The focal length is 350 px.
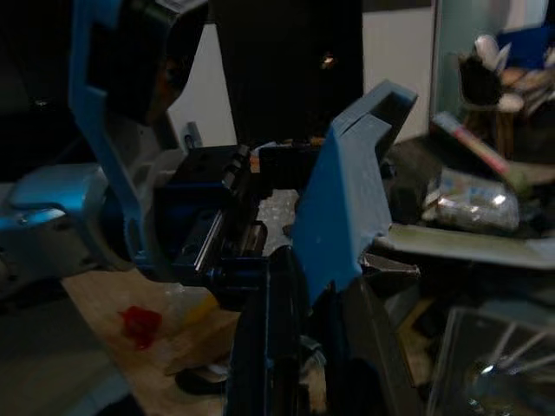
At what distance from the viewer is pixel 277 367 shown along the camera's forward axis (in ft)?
0.214

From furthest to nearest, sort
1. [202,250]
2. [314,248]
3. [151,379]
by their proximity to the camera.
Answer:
[151,379]
[202,250]
[314,248]

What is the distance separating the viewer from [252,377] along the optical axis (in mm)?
65

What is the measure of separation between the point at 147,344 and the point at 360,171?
12.18 inches

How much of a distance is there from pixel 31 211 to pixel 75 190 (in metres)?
0.024

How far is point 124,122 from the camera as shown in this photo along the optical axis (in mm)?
143

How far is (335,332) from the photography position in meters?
0.073

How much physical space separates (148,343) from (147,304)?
0.182 feet

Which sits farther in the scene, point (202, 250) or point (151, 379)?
point (151, 379)

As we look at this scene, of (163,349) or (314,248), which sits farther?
(163,349)

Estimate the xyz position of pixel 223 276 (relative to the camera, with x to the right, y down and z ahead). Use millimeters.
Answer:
(-23, 32, 152)

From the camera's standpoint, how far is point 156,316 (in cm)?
36.1

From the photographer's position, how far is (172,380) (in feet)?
0.963

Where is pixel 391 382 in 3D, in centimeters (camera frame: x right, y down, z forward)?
(2.0, 3.2, 6.2)

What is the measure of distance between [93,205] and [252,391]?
0.135 meters

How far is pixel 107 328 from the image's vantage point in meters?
0.364

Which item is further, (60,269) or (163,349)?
(163,349)

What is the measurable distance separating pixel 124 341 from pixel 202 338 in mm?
84

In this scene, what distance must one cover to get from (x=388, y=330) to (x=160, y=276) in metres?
0.124

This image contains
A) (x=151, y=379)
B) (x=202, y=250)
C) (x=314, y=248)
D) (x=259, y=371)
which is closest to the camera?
(x=259, y=371)

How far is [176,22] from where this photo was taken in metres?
0.124

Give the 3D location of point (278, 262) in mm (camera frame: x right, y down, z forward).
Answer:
(0, 15, 86)

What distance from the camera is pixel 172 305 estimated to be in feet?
1.208
